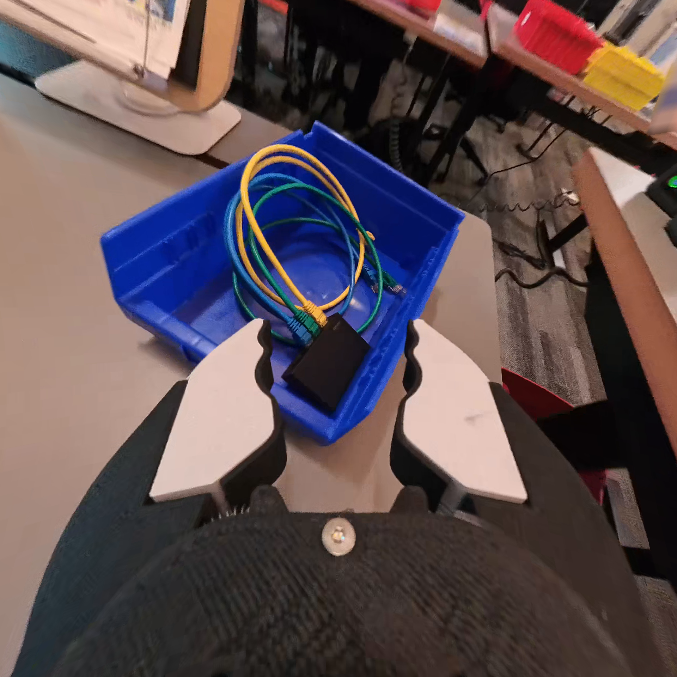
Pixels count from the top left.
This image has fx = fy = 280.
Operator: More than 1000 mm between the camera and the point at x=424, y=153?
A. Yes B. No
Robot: A.
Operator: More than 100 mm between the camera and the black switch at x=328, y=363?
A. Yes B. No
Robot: A.
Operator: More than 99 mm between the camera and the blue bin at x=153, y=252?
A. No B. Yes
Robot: B.
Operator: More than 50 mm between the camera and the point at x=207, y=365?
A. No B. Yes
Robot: B.
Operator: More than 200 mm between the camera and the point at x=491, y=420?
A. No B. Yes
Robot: A.
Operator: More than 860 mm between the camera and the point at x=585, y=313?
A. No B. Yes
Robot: A.
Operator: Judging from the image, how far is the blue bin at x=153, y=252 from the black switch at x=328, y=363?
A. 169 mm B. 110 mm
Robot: A.
